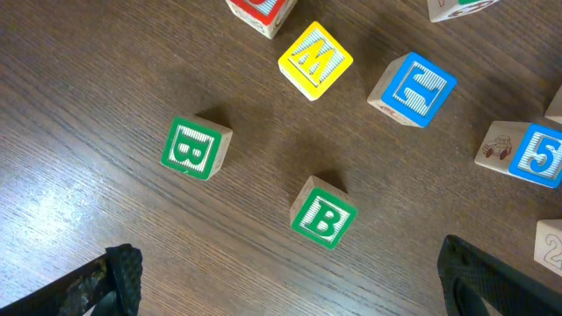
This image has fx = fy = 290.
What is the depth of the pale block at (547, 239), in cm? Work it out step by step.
Actual size ≈ 3.2 cm
Edges: (547, 220), (547, 268)
Apparent size = 268 - 220 = 48 px
Distance from the camera = focal length · actual size / apparent size = 290 · 3.2 / 48 = 19.3 cm
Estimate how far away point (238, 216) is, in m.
0.203
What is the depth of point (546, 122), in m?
0.182
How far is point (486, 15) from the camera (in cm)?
17.4
